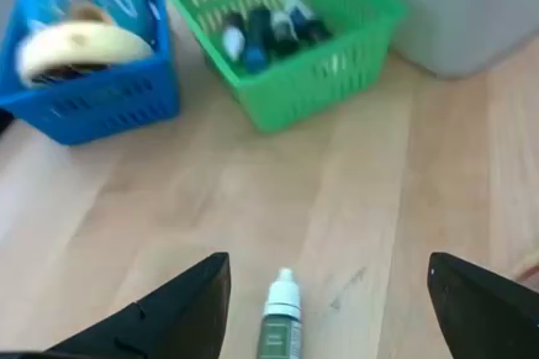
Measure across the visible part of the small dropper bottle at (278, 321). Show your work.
Physical span ≈ 1.9 cm
Edges: (261, 319), (302, 324)
Apparent span = √((302 − 261)² + (324 − 319)²) = 41 px
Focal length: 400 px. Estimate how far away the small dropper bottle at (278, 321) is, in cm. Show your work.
Depth = focal length × physical span / apparent span = 400 × 1.9 / 41 = 18.5 cm
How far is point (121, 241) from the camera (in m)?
0.24
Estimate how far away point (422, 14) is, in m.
0.24
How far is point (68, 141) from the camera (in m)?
0.28
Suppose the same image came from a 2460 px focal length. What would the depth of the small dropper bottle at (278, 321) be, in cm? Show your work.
Depth = focal length × physical span / apparent span = 2460 × 1.9 / 41 = 114.0 cm
